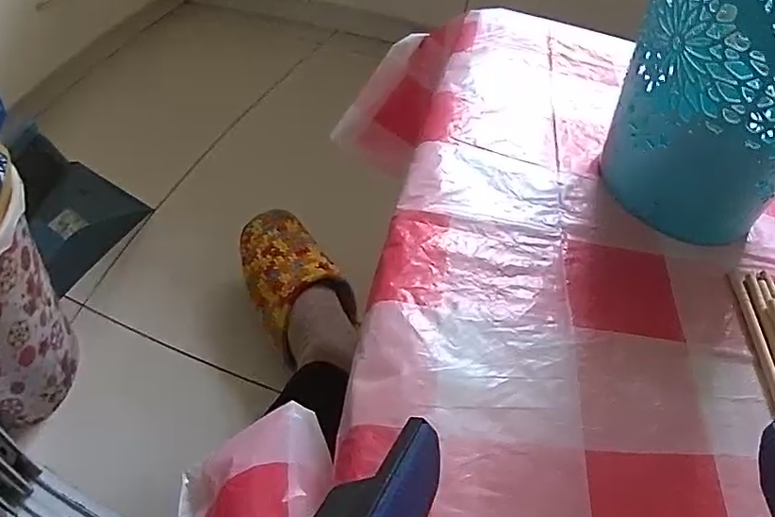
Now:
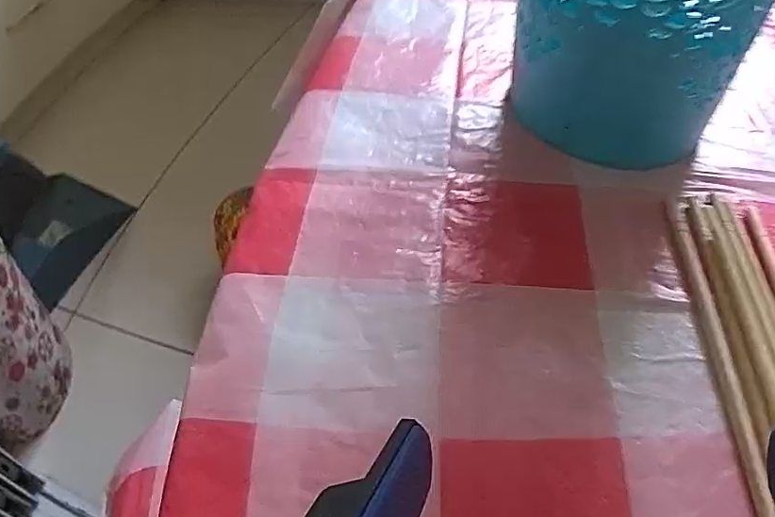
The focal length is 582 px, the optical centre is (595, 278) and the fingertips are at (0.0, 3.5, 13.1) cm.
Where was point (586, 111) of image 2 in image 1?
[674, 195]
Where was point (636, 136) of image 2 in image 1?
[712, 219]
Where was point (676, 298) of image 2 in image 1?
[743, 352]
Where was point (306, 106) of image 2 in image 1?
[427, 154]
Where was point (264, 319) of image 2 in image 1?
[427, 344]
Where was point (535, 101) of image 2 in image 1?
[631, 181]
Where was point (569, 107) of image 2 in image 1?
[661, 189]
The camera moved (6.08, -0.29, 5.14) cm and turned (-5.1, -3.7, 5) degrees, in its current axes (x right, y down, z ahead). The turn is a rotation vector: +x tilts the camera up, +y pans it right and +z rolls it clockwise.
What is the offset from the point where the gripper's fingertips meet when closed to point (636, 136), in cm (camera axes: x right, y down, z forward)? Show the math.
Match in image 1: (712, 219)
Lens distortion: small
Corrected for the turn = (712, 219) rotated by (5.1, 3.7, -5) degrees = (745, 153)
Disparity in x = 745 - 636 = 109 px
Pixels from centre = 745 - 595 = 150 px
Depth = (focal length · move right - pixels from centre · move ahead) / disparity = (582 · 6.08 - 150 · 5.14) / 109 = (3538.56 - 771) / 109 = 2767.56 / 109 = 25.4 cm
Right of the camera = (x - centre x) · depth / focal length = (636 - 595) · 25.4 / 582 = 1.8 cm
Down from the camera = (y - centre y) · depth / focal length = (136 - 278) · 25.4 / 582 = -6.2 cm
From the fingertips = (right, down, depth) - fingertips = (1.8, -6.2, 25.4) - (0.0, 3.5, 13.1) = (1.8, -9.7, 12.3) cm
Would the fingertips close on that exact spot? no
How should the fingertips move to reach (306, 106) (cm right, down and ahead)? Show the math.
Match in image 1: (427, 154)
Lens distortion: too large to triangulate
Depth by eye ≈ 24.3 cm
Right of the camera ≈ -13.7 cm
Down from the camera ≈ -8.1 cm
From the fingertips = (right, down, depth) - fingertips = (-13.7, -8.1, 24.3) - (0.0, 3.5, 13.1) = (-13.7, -11.6, 11.2) cm
Would the fingertips close on that exact spot? no
